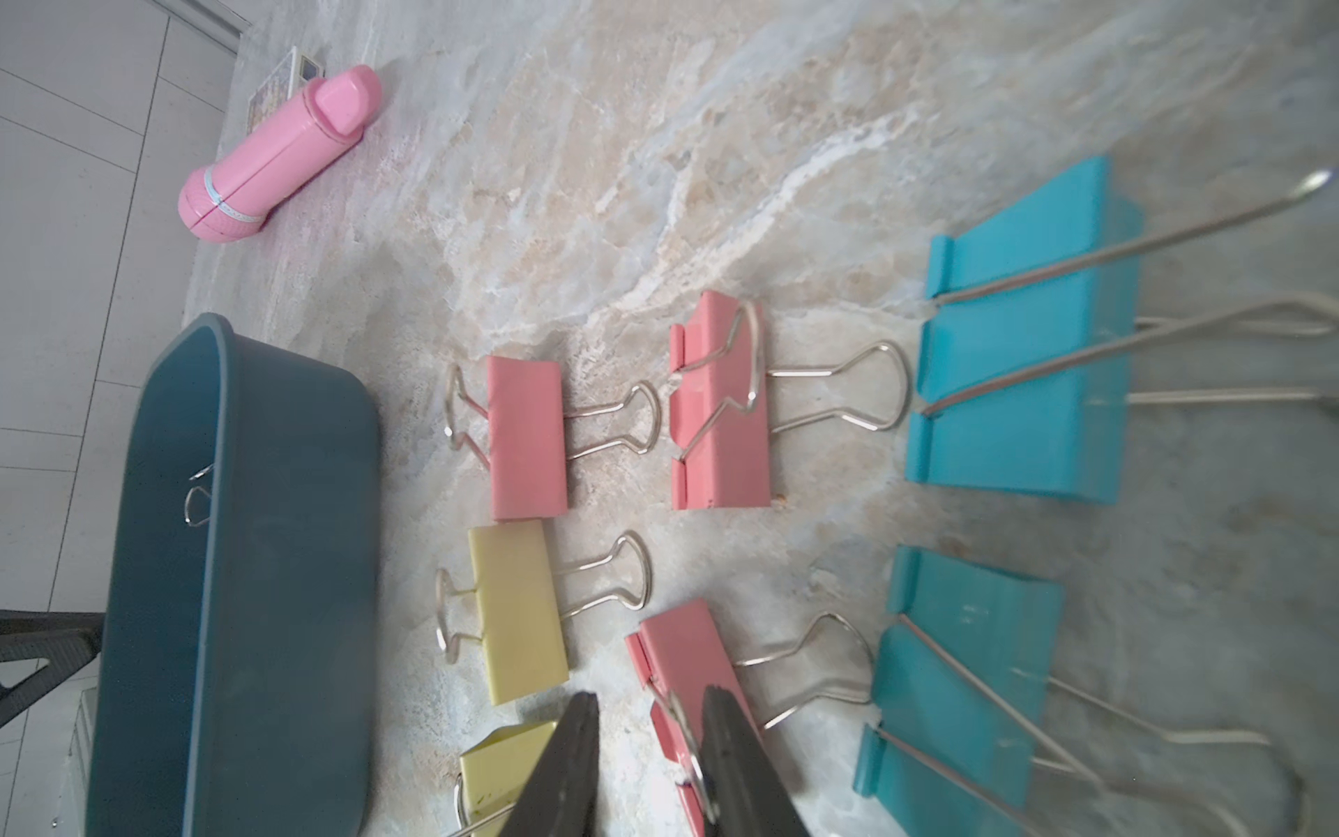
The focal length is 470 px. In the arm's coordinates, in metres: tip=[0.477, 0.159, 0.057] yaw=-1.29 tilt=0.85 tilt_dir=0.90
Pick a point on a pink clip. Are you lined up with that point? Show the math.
Pink clip: pixel (697, 652)
Where the gripper would land if it went straight down: (694, 689)
Gap right in the picture ≈ -0.002 m
Gap up in the picture ≈ 0.006 m
Picture right, in the arm's axes = (cos(yaw), sin(yaw)) = (cos(-1.29), sin(-1.29)) = (0.277, -0.961)
Picture up, in the arm's axes = (-sin(yaw), cos(yaw)) = (0.961, 0.277)
Move = gap right * picture right + gap up * picture up = -0.002 * (0.277, -0.961) + 0.006 * (0.961, 0.277) = (0.005, 0.004) m
Target = tip + move = (0.477, 0.159) + (0.005, 0.004) = (0.482, 0.163) m
Length of the move = sqrt(0.005^2 + 0.004^2) = 0.006 m
Lined up (within 0.02 m)? 0.006 < 0.02, so yes
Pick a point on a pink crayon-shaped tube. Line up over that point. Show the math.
Pink crayon-shaped tube: pixel (282, 151)
Where the gripper would land if it went straight down: (694, 689)
Gap right in the picture ≈ -0.271 m
Gap up in the picture ≈ 0.250 m
Picture right, in the arm's axes = (cos(yaw), sin(yaw)) = (cos(-1.29), sin(-1.29)) = (0.277, -0.961)
Picture up, in the arm's axes = (-sin(yaw), cos(yaw)) = (0.961, 0.277)
Move = gap right * picture right + gap up * picture up = -0.271 * (0.277, -0.961) + 0.250 * (0.961, 0.277) = (0.165, 0.330) m
Target = tip + move = (0.477, 0.159) + (0.165, 0.330) = (0.642, 0.489) m
Length of the move = sqrt(0.165^2 + 0.330^2) = 0.369 m
Lined up before the move (within 0.02 m)? 0.369 >= 0.02, so no
